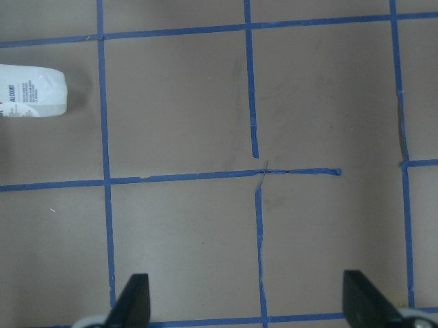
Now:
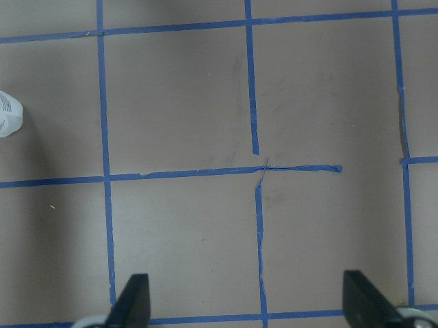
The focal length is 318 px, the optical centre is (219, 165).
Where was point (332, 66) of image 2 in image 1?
[331, 70]
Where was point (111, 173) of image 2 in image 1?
[111, 176]
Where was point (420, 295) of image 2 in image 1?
[420, 298]
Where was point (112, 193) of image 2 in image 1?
[112, 196]
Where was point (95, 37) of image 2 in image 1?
[95, 42]
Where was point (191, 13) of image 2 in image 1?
[191, 17]
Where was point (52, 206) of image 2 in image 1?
[52, 210]
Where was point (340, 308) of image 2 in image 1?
[340, 310]
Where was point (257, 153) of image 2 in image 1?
[257, 156]
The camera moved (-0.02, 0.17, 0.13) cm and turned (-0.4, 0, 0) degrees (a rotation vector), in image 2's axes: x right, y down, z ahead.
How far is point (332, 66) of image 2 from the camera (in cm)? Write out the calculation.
Same point in image 1: (331, 70)
Lens distortion: small
With the camera's turn undone = (331, 70) rotated by (0.4, 0, 0) degrees = (331, 68)
Disparity in y = 68 − 66 = 2 px, too small to triangulate
Depth ≈ 51.1 cm
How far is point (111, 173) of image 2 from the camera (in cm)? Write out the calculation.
Same point in image 1: (111, 176)
Lens distortion: small
With the camera's turn undone = (111, 176) rotated by (0.4, 0, 0) degrees = (111, 174)
Disparity in y = 174 − 173 = 1 px, too small to triangulate
Depth ≈ 51.8 cm
